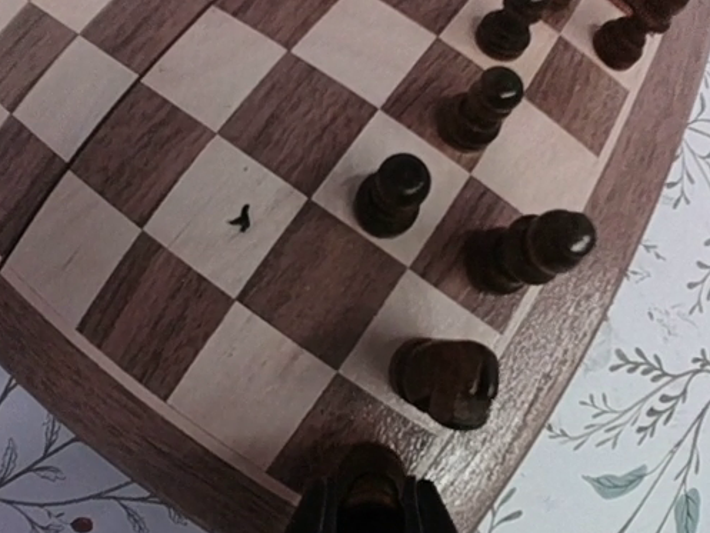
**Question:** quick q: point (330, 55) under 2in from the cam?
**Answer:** No

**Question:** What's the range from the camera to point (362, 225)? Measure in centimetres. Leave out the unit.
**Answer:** 11.8

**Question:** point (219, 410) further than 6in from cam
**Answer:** No

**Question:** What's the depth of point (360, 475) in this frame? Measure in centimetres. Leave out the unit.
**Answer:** 9.7

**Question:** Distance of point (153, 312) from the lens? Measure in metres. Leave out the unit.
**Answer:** 0.111

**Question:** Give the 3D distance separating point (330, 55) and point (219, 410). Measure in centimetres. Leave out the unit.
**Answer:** 9.6

